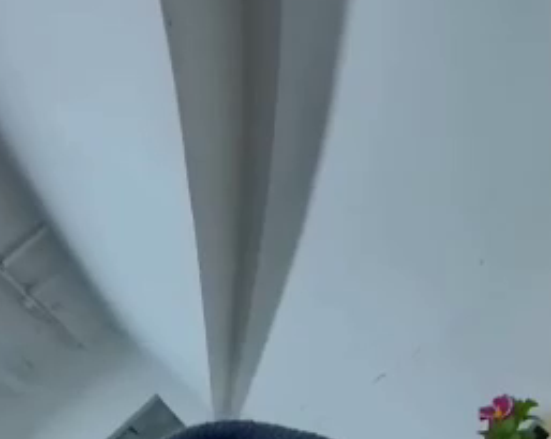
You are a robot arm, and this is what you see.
1. depth of pixel 24,365
234.1 cm.
2. What depth would a depth sensor at the camera report for pixel 361,260?
66.7 cm.
3. How far from the camera would you say pixel 367,232 is?
62.0 cm.
